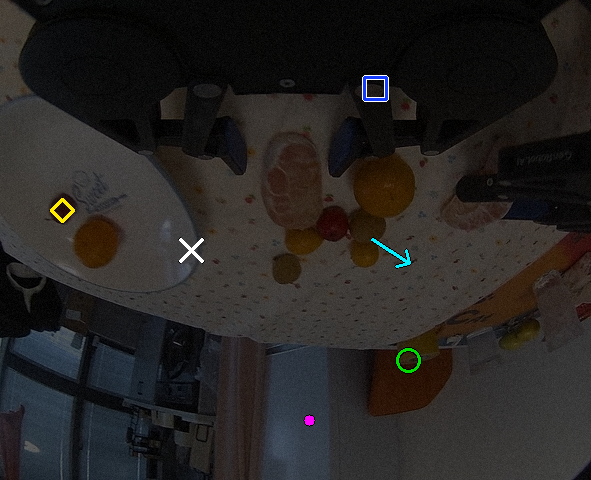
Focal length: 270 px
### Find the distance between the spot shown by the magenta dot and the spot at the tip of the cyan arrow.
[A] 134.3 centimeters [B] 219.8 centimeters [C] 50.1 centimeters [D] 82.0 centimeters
[D]

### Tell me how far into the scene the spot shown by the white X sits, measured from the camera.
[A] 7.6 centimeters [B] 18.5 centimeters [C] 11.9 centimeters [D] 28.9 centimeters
[B]

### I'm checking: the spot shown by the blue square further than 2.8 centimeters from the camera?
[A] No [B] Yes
[B]

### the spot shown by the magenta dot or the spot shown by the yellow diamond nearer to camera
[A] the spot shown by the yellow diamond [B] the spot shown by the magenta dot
[A]

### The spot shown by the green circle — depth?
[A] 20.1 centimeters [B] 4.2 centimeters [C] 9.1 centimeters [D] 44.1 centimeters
[D]

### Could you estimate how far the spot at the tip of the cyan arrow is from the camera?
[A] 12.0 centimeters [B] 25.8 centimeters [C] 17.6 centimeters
[B]

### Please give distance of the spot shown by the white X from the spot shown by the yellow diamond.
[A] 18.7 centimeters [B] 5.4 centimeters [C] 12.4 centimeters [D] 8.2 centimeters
[C]

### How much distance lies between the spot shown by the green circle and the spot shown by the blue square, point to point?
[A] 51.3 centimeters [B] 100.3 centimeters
[A]

